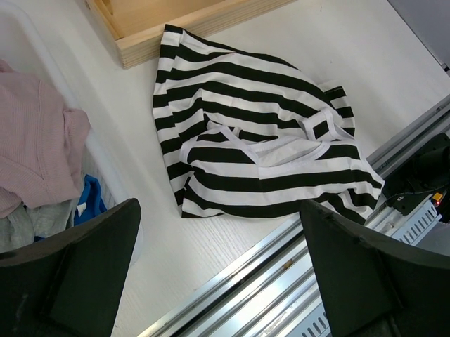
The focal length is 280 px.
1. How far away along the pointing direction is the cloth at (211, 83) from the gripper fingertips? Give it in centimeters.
32 cm.
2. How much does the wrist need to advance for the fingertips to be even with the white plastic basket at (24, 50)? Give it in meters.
0.26 m.
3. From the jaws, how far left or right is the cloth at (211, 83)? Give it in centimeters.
Left by 2 cm.
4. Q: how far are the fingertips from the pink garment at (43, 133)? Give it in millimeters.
209 mm.
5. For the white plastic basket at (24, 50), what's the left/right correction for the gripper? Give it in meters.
Left by 0.26 m.
